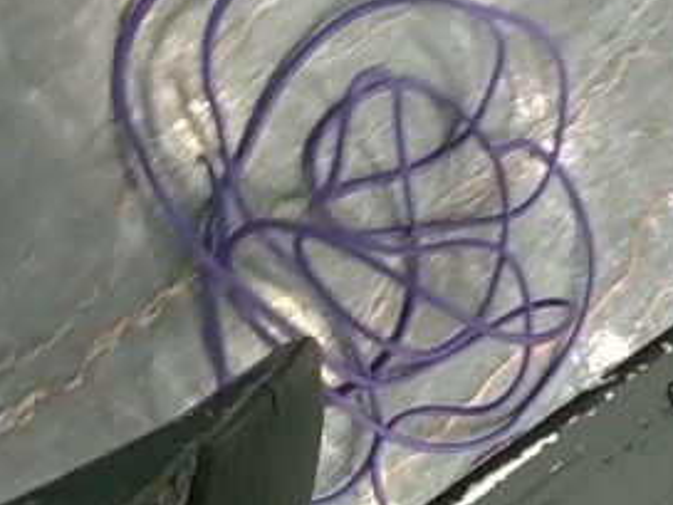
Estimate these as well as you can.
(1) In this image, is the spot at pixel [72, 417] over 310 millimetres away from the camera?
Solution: no
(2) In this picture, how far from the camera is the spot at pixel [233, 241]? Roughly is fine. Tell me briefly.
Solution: Depth: 175 millimetres.
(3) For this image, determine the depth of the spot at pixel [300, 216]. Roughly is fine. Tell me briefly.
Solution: Close to 185 millimetres.
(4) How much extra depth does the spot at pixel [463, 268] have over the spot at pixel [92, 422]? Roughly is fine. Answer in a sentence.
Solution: The spot at pixel [463, 268] sits 29 millimetres further back.
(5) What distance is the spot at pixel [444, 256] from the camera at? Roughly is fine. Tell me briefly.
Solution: Around 201 millimetres.
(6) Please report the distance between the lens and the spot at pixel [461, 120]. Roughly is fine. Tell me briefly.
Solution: Maybe 197 millimetres.
